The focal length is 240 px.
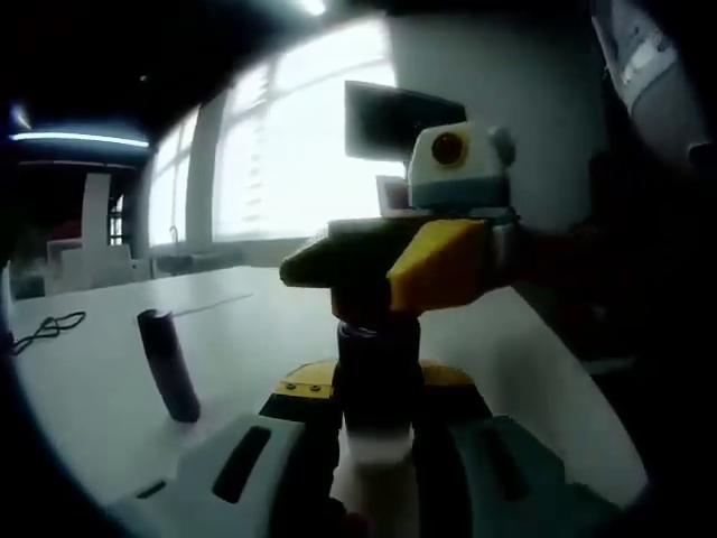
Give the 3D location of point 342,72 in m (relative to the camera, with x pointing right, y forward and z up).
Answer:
(-0.174, 1.334, 1.386)

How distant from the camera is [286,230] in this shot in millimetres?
1588

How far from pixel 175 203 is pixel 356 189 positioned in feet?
8.415

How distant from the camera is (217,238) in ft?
6.220

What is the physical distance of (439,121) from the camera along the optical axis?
93.7 centimetres

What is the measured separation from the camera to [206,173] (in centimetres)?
195.0

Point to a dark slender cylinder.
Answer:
(168, 364)

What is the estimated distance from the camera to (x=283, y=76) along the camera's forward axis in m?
1.533

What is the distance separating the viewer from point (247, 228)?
173.6cm

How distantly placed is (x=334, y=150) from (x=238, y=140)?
3.628 feet

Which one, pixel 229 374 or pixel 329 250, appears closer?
pixel 329 250

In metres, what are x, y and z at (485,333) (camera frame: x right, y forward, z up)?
(0.153, 0.266, -0.092)

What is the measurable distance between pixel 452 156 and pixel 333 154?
1.429m

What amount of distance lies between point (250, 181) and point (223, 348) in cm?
181.5

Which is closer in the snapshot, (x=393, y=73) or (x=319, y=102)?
(x=393, y=73)

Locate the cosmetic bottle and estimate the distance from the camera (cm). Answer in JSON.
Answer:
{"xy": [379, 387], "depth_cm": 8.9}

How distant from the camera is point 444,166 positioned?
15.1cm

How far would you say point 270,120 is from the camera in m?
1.597

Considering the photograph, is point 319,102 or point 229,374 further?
point 319,102

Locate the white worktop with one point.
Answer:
(101,387)

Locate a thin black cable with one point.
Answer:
(45, 328)
